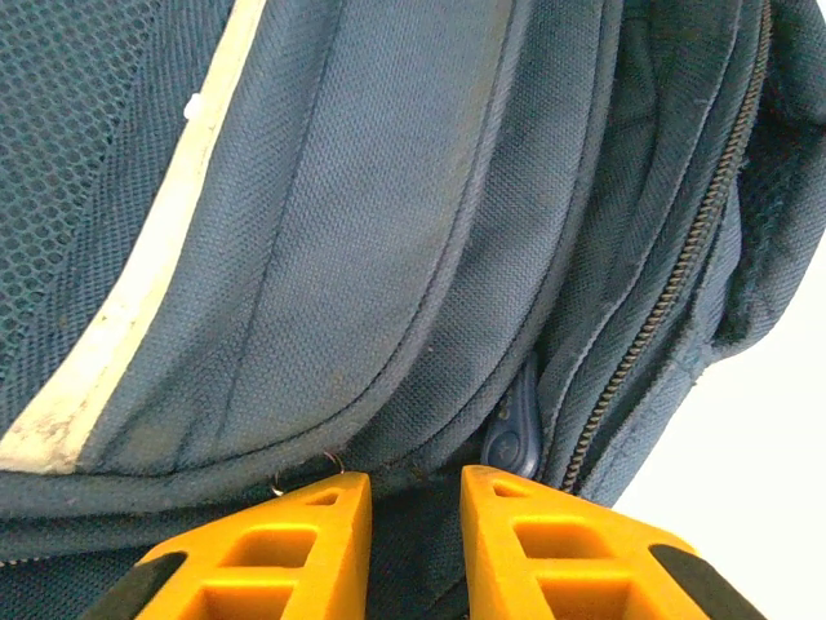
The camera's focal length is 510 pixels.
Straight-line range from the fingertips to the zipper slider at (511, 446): 20 millimetres.
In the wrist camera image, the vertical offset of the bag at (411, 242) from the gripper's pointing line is 45 millimetres up.
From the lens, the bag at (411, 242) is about 84 millimetres away.
